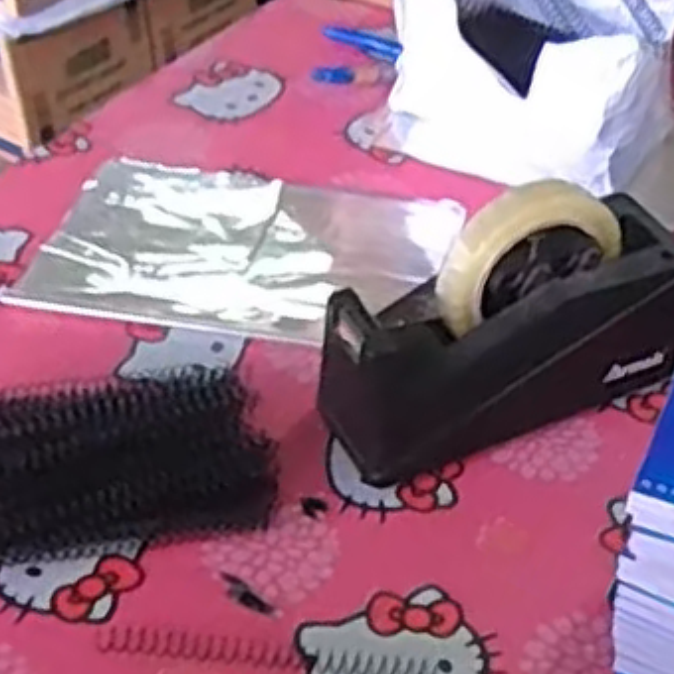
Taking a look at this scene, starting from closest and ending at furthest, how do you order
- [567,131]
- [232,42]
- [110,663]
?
[110,663], [567,131], [232,42]

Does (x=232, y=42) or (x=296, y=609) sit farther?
(x=232, y=42)

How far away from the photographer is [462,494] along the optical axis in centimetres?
63.8

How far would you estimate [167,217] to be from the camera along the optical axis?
0.840 meters

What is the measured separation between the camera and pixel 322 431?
2.229 feet

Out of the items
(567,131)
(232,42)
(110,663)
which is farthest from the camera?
(232,42)

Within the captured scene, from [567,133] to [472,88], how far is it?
84 mm

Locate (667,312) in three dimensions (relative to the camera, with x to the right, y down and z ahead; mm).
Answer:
(186, -14, 646)

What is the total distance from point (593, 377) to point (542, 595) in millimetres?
140

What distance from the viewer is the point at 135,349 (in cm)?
73.8

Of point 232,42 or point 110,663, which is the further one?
point 232,42

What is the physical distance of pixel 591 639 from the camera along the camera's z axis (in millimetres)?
562

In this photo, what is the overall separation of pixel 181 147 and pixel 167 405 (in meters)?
0.346

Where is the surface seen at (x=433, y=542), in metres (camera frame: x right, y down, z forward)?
(0.051, 0.108, 0.613)

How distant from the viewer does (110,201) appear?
85.8 centimetres

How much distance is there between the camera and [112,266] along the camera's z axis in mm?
809

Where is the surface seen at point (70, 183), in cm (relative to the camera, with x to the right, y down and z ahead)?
(-18.6, -10.8, 88.3)

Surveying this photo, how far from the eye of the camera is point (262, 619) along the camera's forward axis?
0.583 m

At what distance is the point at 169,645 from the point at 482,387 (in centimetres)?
20.6

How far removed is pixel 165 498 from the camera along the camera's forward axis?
0.626 metres

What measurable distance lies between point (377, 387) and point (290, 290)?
20.4 cm

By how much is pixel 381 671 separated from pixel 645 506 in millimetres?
171

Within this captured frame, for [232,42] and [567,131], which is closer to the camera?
[567,131]
